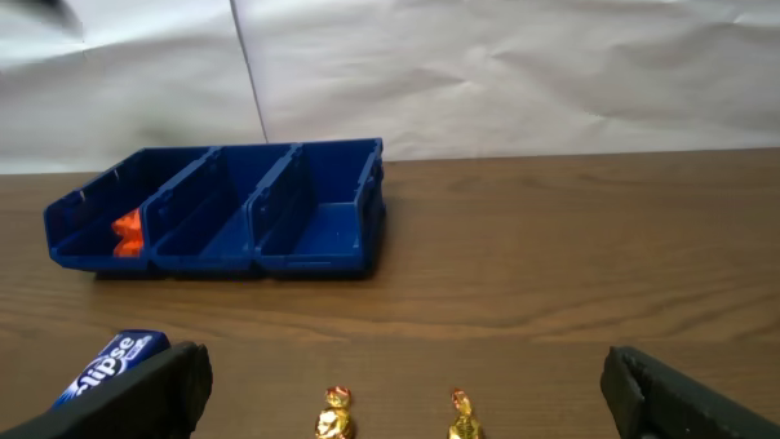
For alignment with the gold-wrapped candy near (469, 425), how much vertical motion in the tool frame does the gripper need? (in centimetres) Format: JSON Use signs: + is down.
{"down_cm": 14.5}
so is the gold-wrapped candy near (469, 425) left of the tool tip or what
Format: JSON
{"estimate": false}
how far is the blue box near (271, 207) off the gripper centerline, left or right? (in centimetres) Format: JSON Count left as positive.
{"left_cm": 13.1}
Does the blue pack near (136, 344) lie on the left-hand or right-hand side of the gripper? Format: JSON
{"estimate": "left"}
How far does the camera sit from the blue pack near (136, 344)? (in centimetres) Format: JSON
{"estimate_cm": 30.0}
